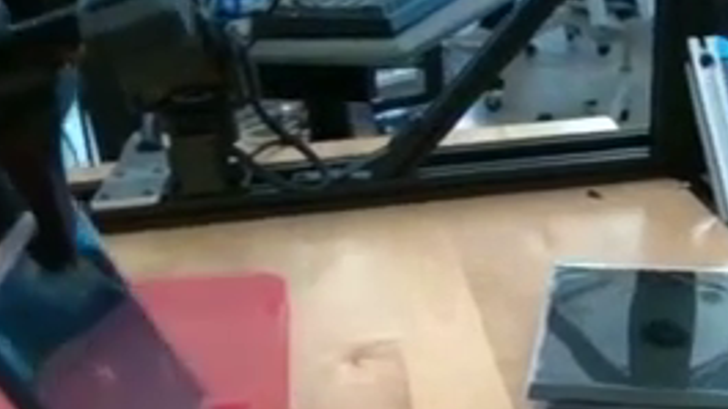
Need depth of the point at column 314, row 218 from the camera. (Unit: millimetres)
=> The point at column 314, row 218 appears at a camera distance of 676 millimeters.
Range to the point at column 254, row 322 in millimetres?
=> By my estimate, the point at column 254, row 322 is 430 millimeters from the camera.
Compute the norm of the vector from the point at column 314, row 218 to the point at column 325, row 100. (Unit: millimetres)
=> From the point at column 314, row 218 to the point at column 325, row 100 it is 286 millimeters.
Along the viewing direction, how far away is the point at column 278, row 300 in millimetres?
=> The point at column 278, row 300 appears at a camera distance of 422 millimeters.
nearer the camera? the point at column 325, row 100 or the point at column 56, row 190
=> Comparing the point at column 325, row 100 and the point at column 56, row 190, the smaller distance from the camera belongs to the point at column 56, row 190.
Depth of the point at column 613, row 393 from the viewer in millimetres?
=> The depth of the point at column 613, row 393 is 390 millimeters.
